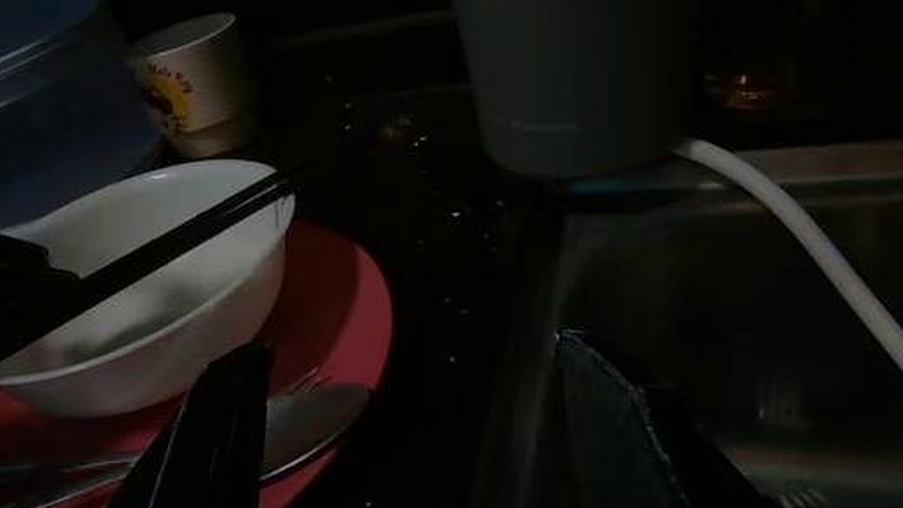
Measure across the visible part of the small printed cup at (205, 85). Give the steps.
Physical size ≈ 7.5 cm
Opposite edges: (146, 103), (251, 73)
Apparent size = √((251 − 146)² + (103 − 73)²) = 109 px
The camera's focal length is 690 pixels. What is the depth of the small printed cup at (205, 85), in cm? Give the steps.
Distance = focal length × physical size / apparent size = 690 × 7.5 / 109 = 47.5 cm
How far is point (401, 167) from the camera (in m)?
0.41
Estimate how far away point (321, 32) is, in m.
0.50
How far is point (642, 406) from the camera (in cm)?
8.5
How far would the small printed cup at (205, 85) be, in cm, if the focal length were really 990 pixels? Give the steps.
Distance = focal length × physical size / apparent size = 990 × 7.5 / 109 = 68.1 cm
